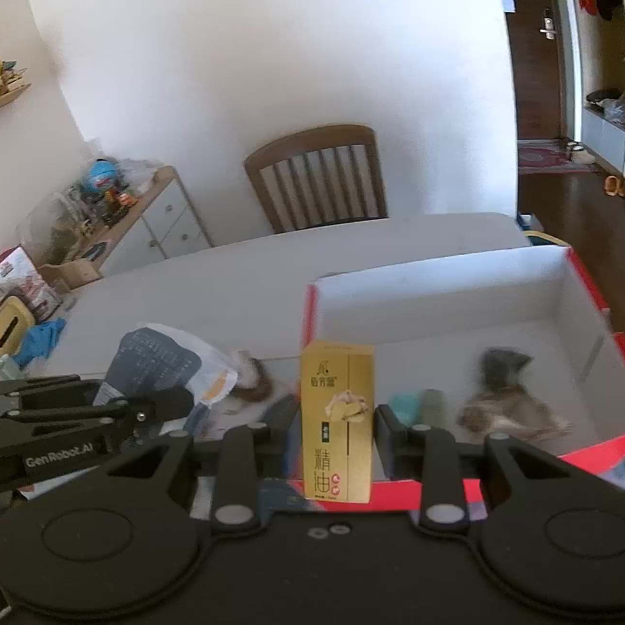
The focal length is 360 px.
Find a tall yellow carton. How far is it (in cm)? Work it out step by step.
Position in the image: (338, 423)
Endpoints: (334, 501), (338, 344)
Span in the image = sqrt((338 - 334)^2 + (501 - 344)^2) = 157 px
True span: about 6.0 cm
Depth = focal length * true span / span in the image = 360 * 6.0 / 157 = 13.8 cm
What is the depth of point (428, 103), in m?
1.016
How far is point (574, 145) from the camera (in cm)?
210.6
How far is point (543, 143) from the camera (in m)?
2.355
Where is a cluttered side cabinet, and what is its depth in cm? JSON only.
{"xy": [108, 212], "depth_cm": 103.2}
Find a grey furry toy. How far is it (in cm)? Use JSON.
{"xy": [503, 404], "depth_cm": 29.9}
